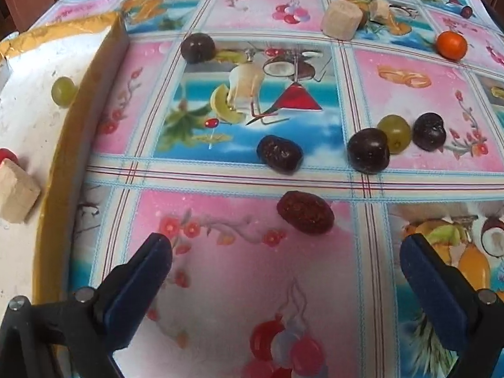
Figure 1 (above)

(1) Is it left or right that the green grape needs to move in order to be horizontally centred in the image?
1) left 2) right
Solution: 1)
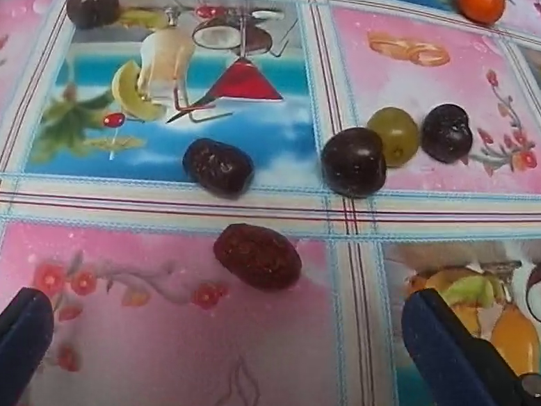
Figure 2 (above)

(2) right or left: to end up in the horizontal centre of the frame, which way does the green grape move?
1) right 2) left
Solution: 2)
